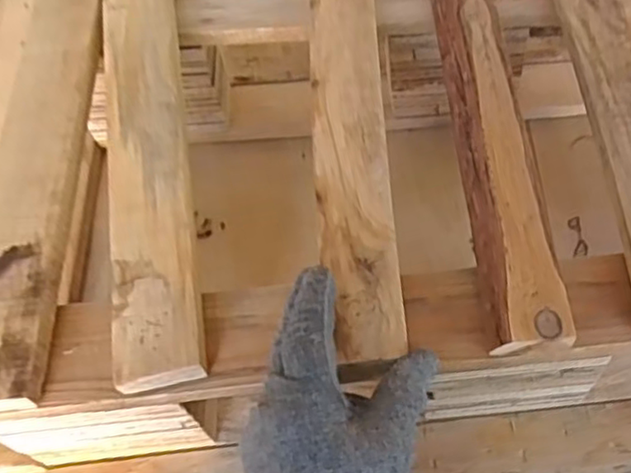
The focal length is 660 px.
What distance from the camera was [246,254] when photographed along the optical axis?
1.919 feet

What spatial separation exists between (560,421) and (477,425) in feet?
0.21

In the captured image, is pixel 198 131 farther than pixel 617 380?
Yes

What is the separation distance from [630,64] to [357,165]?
0.719 ft

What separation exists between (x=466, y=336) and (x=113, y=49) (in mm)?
340

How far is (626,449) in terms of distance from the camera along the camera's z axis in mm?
434

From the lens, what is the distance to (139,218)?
447mm

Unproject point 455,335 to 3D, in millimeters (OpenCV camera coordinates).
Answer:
(86, 61, 388)

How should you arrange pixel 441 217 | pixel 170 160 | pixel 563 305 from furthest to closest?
pixel 441 217 > pixel 170 160 > pixel 563 305

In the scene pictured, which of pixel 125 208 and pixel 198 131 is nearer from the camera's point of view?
pixel 125 208

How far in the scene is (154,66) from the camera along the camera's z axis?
518 mm

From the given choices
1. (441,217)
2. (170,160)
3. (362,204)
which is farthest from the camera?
(441,217)

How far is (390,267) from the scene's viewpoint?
1.312 feet

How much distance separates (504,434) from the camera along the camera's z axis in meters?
0.45

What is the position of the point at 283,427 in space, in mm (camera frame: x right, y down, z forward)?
(-14, 96, 328)

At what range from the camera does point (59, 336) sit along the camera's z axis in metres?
0.43

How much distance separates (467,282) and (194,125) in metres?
0.32

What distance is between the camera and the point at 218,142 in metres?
0.64

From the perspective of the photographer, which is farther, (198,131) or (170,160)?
(198,131)

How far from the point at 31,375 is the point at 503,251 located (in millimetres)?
280

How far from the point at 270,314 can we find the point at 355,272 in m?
0.06

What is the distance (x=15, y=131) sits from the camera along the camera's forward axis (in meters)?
0.50

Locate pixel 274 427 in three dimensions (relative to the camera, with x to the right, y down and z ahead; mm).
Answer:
(-19, 97, 331)
